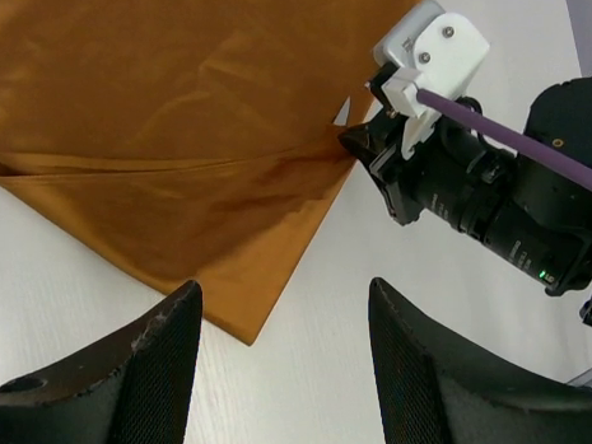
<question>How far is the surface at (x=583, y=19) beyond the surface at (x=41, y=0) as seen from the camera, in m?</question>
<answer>0.385</answer>
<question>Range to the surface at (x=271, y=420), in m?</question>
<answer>0.421</answer>
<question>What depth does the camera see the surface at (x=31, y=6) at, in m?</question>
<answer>0.353</answer>
